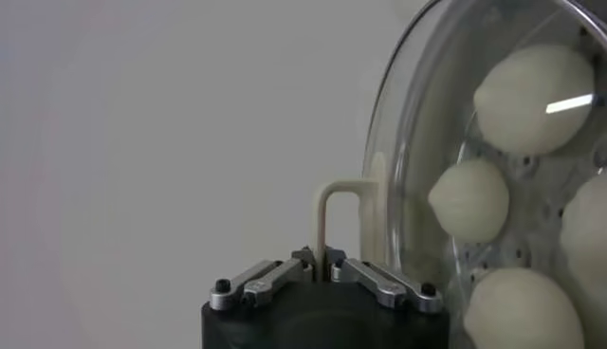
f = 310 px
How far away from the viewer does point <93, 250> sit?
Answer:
That's 542 mm.
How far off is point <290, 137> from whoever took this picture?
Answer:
Roughly 544 mm.
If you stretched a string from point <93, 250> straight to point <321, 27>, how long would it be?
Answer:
approx 557 mm
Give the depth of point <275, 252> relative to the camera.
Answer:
Roughly 541 mm from the viewpoint.
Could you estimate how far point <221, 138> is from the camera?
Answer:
Roughly 542 mm.
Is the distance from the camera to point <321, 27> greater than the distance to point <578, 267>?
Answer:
Yes.
